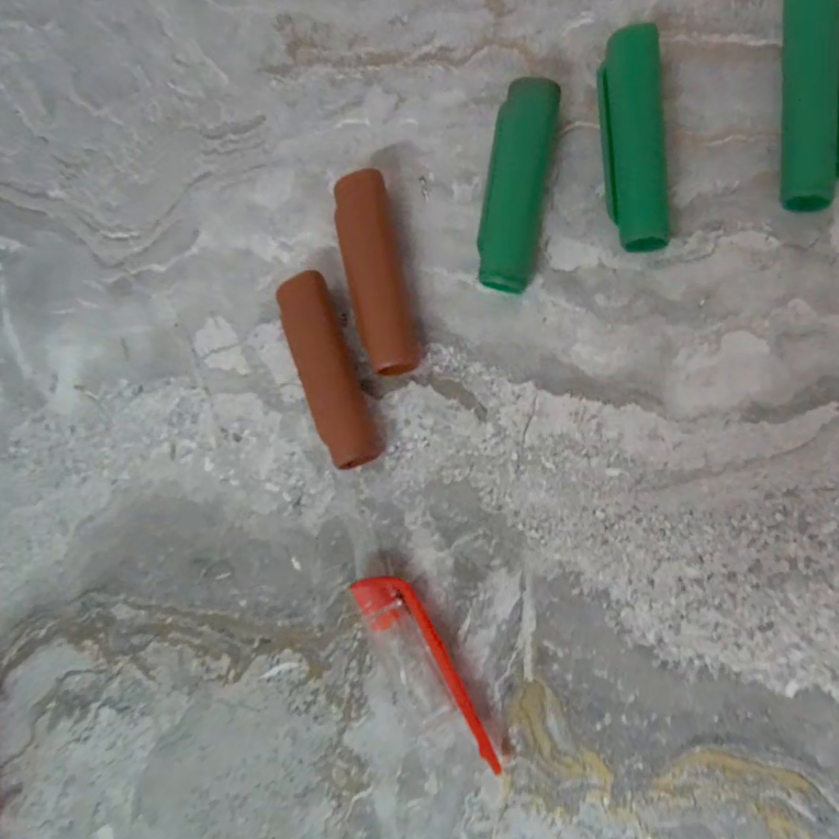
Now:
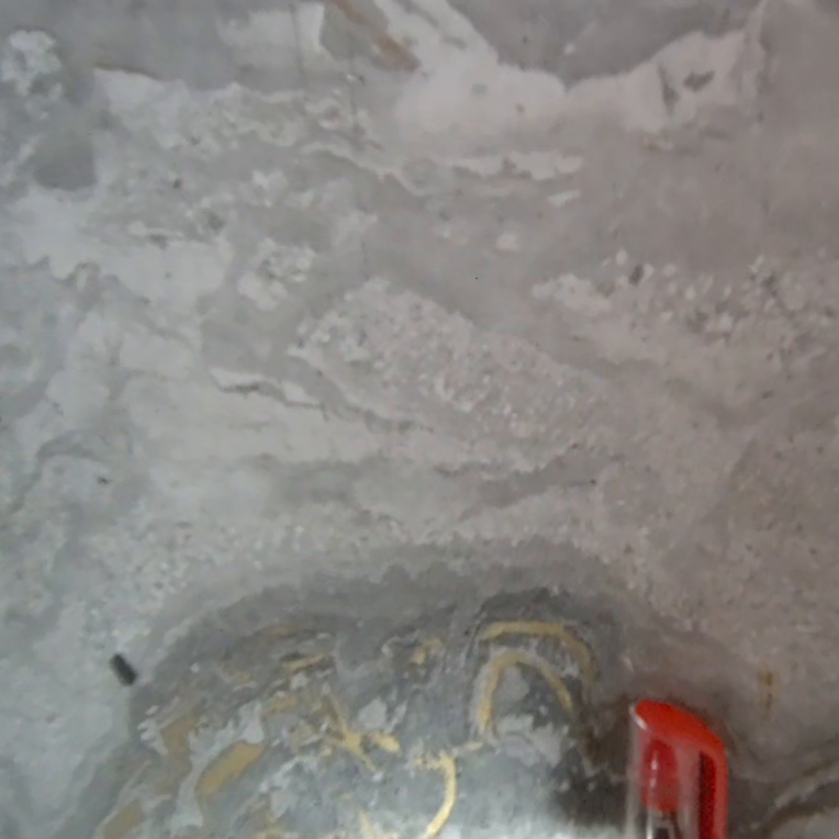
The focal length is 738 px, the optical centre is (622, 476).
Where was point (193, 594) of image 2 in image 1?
out of view
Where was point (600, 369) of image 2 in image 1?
out of view
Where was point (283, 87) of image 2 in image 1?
out of view
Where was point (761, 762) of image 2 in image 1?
out of view
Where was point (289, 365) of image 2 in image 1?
out of view
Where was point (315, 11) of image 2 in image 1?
out of view
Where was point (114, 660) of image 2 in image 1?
out of view
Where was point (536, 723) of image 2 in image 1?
out of view
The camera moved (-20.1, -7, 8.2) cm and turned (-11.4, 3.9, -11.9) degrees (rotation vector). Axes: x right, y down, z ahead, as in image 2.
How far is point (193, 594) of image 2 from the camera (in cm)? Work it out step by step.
In image 1: out of view, so can't triangulate
Depth: about 11.1 cm
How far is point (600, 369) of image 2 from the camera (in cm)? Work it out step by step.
In image 1: out of view, so can't triangulate
Depth: about 9.8 cm
